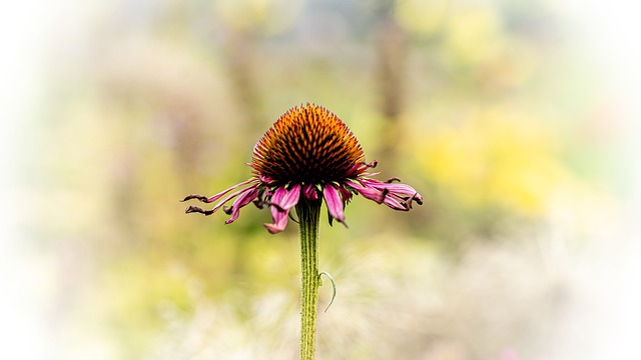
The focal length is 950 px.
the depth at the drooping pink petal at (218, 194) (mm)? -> approximately 300 millimeters
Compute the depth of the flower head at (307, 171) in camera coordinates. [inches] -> approximately 11.8 inches
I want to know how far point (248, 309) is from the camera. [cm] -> approximately 42.9 centimeters
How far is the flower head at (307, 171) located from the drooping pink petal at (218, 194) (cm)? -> approximately 2.9 centimeters
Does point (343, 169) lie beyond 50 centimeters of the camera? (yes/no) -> no
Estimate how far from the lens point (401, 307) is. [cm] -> approximately 43.6 centimeters
